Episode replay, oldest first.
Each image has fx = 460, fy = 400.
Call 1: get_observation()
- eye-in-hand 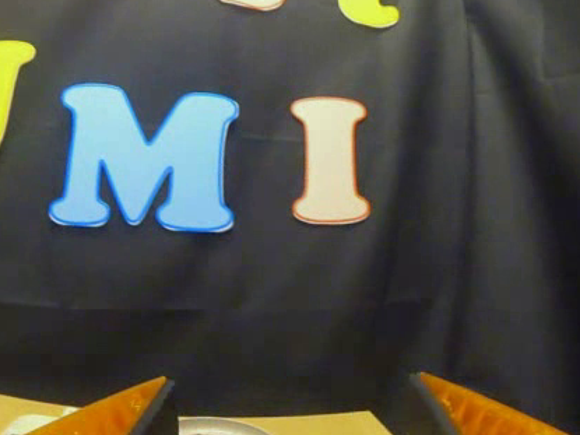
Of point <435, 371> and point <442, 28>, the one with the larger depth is point <442, 28>.
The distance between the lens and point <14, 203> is 72.6 cm.
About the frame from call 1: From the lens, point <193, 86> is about 86.0 cm away.
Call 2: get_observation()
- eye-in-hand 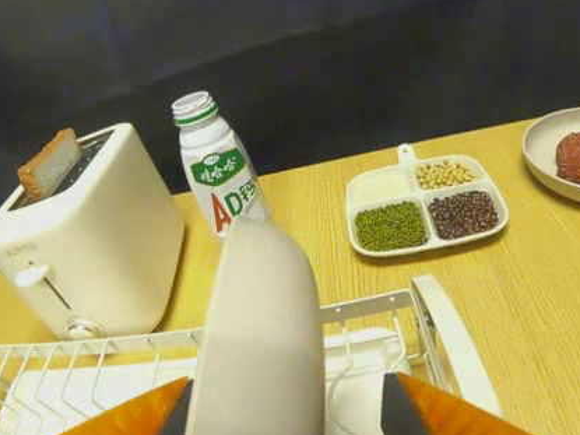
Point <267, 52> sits 62.5 cm from the camera.
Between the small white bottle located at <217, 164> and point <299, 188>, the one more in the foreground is the small white bottle located at <217, 164>.
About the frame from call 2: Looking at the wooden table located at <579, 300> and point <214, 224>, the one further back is point <214, 224>.
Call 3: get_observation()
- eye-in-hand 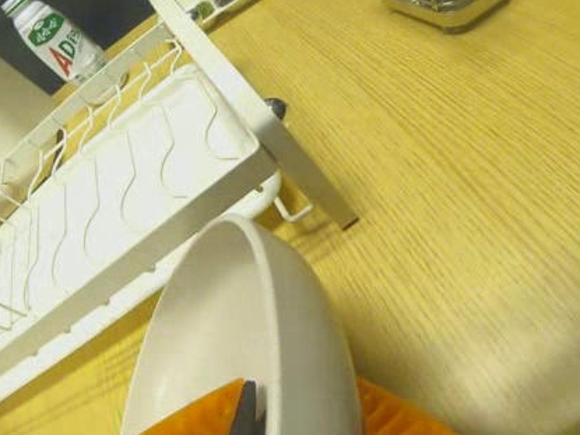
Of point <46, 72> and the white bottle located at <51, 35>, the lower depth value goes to the white bottle located at <51, 35>.
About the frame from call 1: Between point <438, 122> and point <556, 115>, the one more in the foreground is point <556, 115>.
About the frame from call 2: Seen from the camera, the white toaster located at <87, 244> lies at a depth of 32.2 cm.
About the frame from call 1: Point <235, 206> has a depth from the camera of 86.5 cm.
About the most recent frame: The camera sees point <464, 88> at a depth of 24.1 cm.
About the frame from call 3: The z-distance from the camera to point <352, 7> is 36.0 cm.
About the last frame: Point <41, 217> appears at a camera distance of 39.6 cm.
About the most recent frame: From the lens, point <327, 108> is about 28.8 cm away.
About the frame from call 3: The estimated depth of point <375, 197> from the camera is 22.7 cm.
